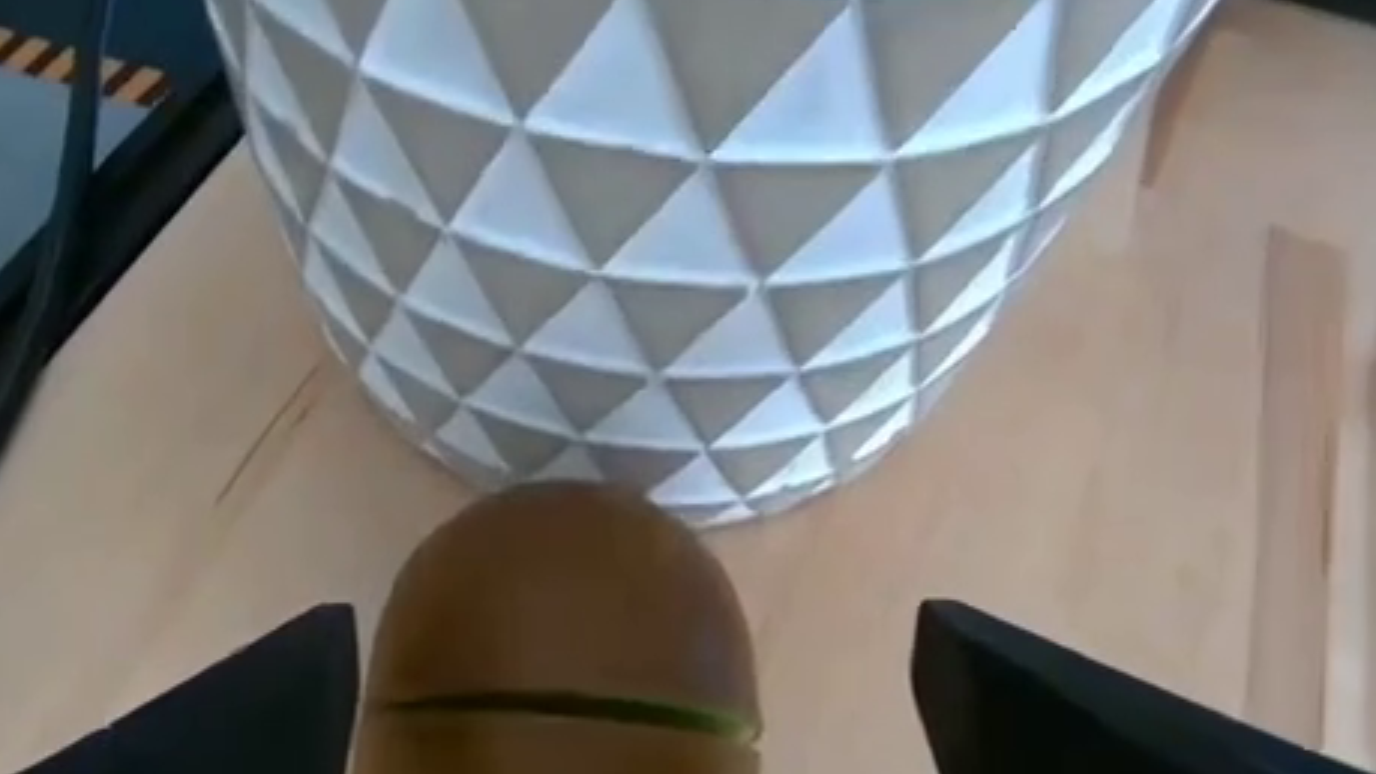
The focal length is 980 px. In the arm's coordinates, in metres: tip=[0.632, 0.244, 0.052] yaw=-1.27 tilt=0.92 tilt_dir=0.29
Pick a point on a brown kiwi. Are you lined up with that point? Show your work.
Brown kiwi: pixel (553, 730)
Where the gripper would land, going straight down: (650, 656)
Offset right in the image ≈ -0.011 m
Offset up in the image ≈ -0.008 m
Image right, in the arm's axes = (cos(yaw), sin(yaw)) = (cos(-1.27), sin(-1.27)) = (0.296, -0.955)
Image up, in the arm's axes = (-sin(yaw), cos(yaw)) = (0.955, 0.296)
Move = offset right × image right + offset up × image up = -0.011 × (0.296, -0.955) + (-0.008) × (0.955, 0.296) = (-0.011, 0.008) m
Goal = tip + move = (0.632, 0.244) + (-0.011, 0.008) = (0.621, 0.252) m
Length of the move = √((-0.011)² + 0.008²) = 0.014 m
Lined up (within 0.02 m)? 0.014 < 0.02, so yes
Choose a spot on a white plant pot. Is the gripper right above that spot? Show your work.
White plant pot: pixel (702, 178)
Where the gripper would land, going straight down: (650, 656)
Offset right in the image ≈ 0.003 m
Offset up in the image ≈ 0.033 m
Image right, in the arm's axes = (cos(yaw), sin(yaw)) = (cos(-1.27), sin(-1.27)) = (0.296, -0.955)
Image up, in the arm's axes = (-sin(yaw), cos(yaw)) = (0.955, 0.296)
Move = offset right × image right + offset up × image up = 0.003 × (0.296, -0.955) + 0.033 × (0.955, 0.296) = (0.032, 0.007) m
Goal = tip + move = (0.632, 0.244) + (0.032, 0.007) = (0.664, 0.251) m
Length of the move = √(0.032² + 0.007²) = 0.033 m
Lined up (within 0.02 m)? 0.033 ≥ 0.02, so no
